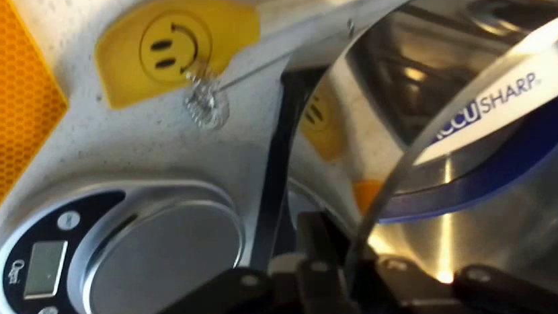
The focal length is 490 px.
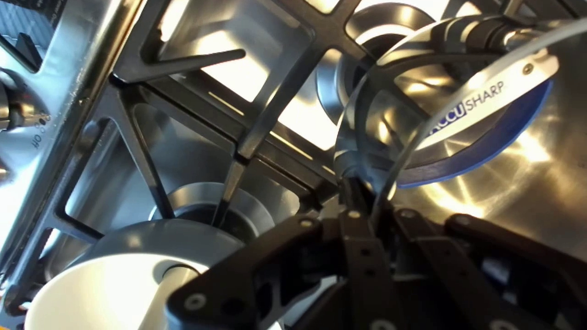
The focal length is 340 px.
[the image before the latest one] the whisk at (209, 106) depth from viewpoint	0.36 meters.
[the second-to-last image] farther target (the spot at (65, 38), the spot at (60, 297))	The spot at (60, 297).
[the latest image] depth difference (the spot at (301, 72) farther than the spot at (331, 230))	0.11 meters.
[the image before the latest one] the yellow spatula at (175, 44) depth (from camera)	0.32 meters.
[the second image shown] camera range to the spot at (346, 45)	0.23 meters.
